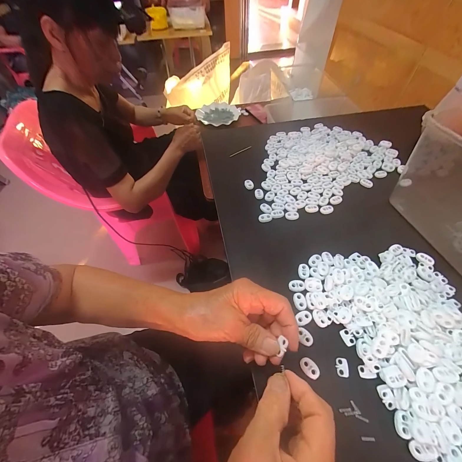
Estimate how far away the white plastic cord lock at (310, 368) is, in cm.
25.1
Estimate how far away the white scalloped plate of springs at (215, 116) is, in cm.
99.7
